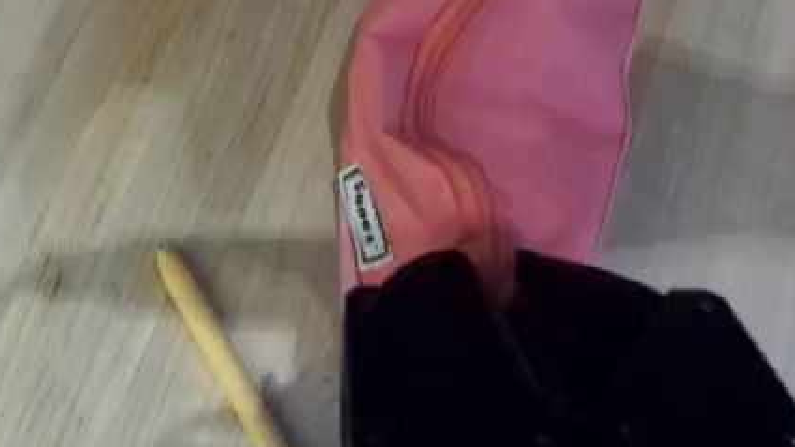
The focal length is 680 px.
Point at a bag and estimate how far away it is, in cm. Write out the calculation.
Pixel: (485, 135)
Edge pixels: (351, 68), (624, 84)
Size in the image = sqrt((624 - 351)**2 + (84 - 68)**2) = 273 px
Real size ~ 8.8 cm
Distance from the camera = focal length * real size / size in the image = 680 * 8.8 / 273 = 21.9 cm
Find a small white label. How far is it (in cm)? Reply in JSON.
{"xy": [363, 219], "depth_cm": 20.9}
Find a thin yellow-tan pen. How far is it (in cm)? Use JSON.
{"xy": [186, 294], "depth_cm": 25.3}
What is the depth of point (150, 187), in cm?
26.7
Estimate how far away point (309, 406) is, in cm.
25.6
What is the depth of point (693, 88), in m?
0.29
